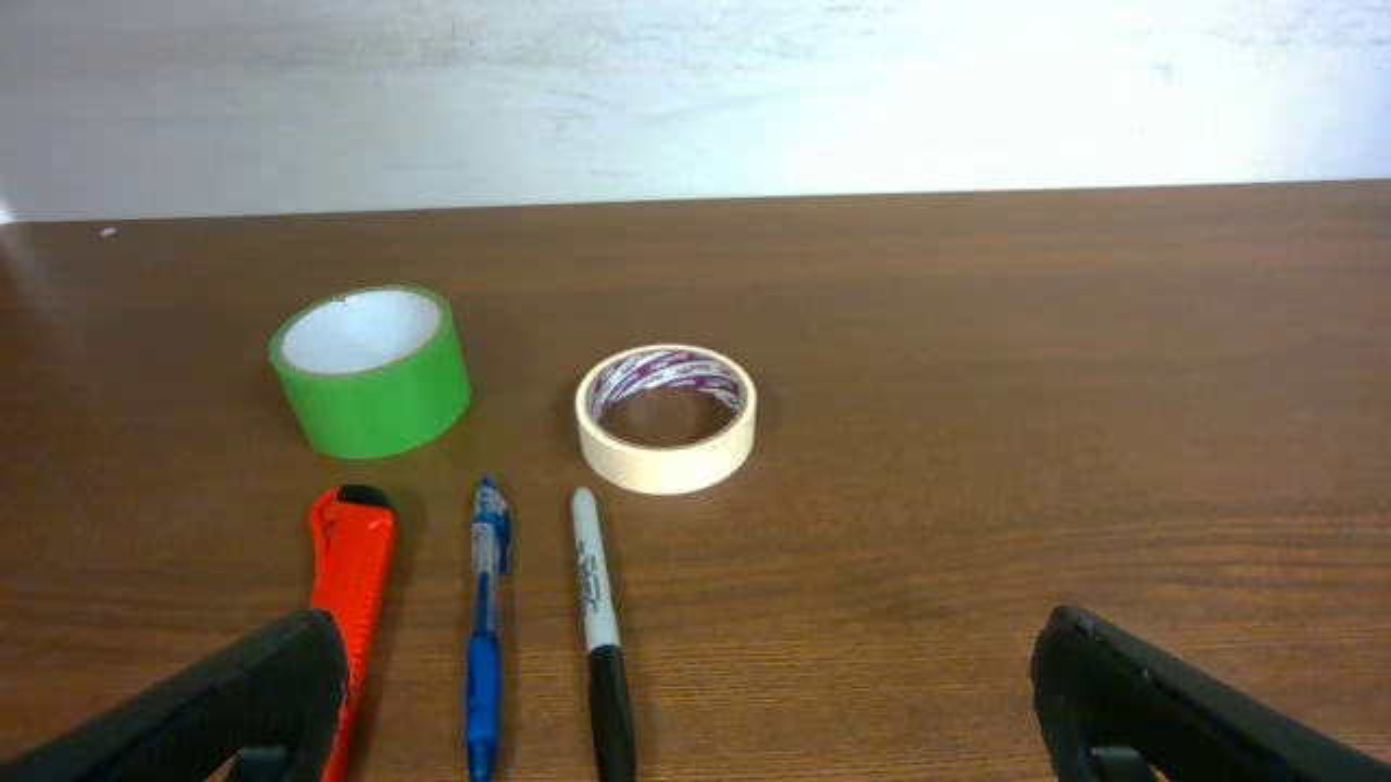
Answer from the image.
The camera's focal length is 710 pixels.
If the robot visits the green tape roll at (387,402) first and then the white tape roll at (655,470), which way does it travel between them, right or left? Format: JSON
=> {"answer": "right"}
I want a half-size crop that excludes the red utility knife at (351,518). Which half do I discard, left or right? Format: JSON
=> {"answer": "left"}
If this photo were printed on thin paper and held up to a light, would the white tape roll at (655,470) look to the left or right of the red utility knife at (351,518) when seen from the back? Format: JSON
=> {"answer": "left"}
